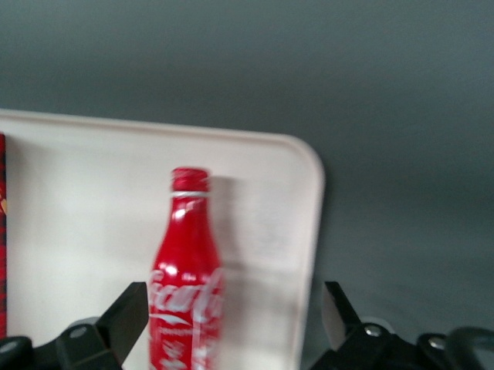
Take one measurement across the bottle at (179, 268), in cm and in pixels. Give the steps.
Actual span ≈ 4.6 cm
Opposite edges: (152, 268), (221, 268)
Span in pixels = 221 - 152 = 69 px
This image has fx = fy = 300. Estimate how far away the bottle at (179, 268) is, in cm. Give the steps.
Distance from the camera = focal length * actual span / span in pixels = 300 * 4.6 / 69 = 20.0 cm
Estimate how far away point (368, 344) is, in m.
0.088
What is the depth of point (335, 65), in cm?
23.8
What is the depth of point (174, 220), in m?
0.207
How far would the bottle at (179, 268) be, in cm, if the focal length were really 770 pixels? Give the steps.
Distance from the camera = focal length * actual span / span in pixels = 770 * 4.6 / 69 = 51.3 cm
